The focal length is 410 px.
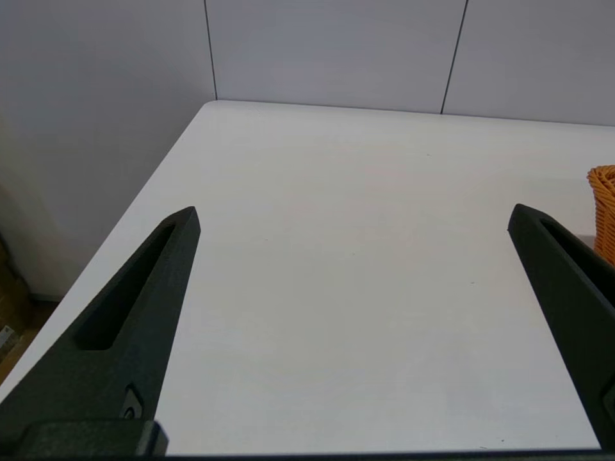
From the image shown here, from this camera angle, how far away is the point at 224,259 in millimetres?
413

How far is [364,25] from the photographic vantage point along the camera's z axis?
629 millimetres

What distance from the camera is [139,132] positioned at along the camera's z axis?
0.78 meters

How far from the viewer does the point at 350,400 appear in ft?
0.99

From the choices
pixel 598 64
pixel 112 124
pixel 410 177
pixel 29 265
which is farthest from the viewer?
pixel 29 265

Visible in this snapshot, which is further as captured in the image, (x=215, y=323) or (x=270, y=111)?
(x=270, y=111)

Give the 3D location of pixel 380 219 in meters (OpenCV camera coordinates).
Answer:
(0.085, -0.013, 0.475)

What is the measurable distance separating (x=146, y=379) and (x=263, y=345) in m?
0.27

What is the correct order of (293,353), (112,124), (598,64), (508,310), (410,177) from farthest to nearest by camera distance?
(112,124) → (598,64) → (410,177) → (508,310) → (293,353)

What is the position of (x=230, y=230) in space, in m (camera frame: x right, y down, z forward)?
(-0.081, 0.000, 0.447)

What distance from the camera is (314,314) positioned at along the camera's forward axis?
0.36 metres

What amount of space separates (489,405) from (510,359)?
0.05 meters

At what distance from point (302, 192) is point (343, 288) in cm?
16.2

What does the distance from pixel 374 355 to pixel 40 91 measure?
0.75 metres

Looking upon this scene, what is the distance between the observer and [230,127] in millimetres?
631

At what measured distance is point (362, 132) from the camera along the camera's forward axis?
0.64 metres

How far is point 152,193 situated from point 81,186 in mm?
490

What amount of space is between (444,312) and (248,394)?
187 mm

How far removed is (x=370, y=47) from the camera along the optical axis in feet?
2.13

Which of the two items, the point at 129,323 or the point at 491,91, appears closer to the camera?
the point at 129,323

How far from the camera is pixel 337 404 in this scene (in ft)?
0.98

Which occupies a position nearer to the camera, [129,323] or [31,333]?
[129,323]

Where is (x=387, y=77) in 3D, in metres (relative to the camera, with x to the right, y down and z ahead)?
(0.134, -0.254, 0.678)
